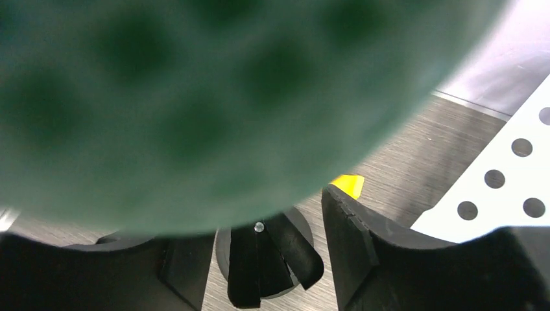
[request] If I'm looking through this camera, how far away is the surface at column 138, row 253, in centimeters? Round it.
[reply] 6cm
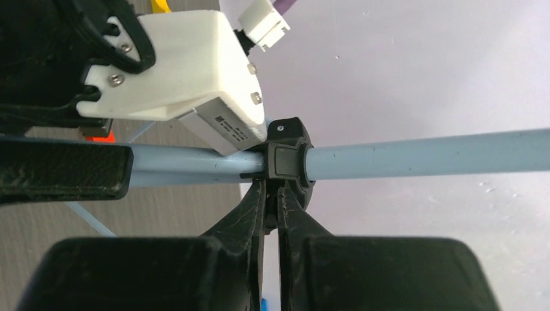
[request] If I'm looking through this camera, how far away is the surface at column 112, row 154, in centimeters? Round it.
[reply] 11cm
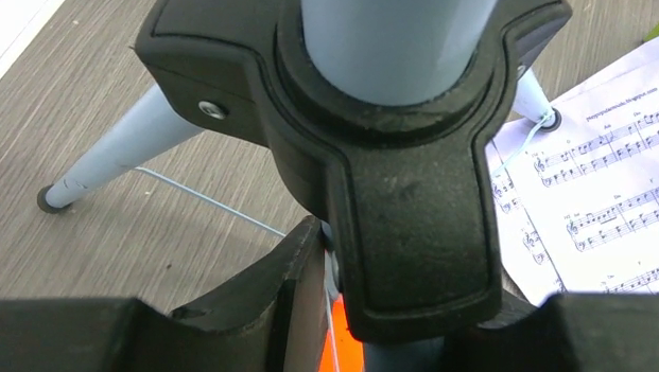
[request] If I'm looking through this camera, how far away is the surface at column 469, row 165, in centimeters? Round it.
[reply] 7cm
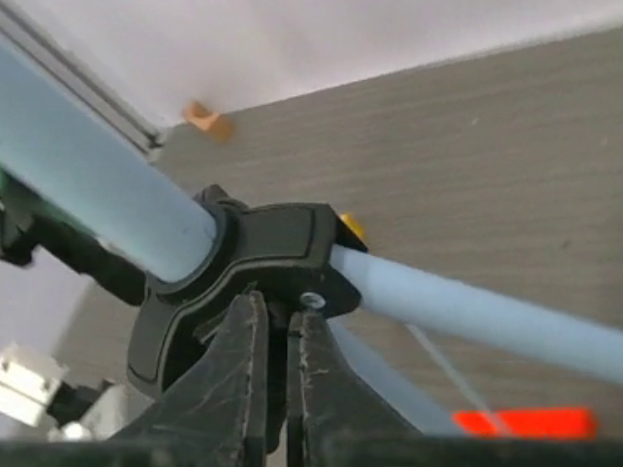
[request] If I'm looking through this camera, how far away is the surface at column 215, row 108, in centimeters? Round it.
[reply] 83cm
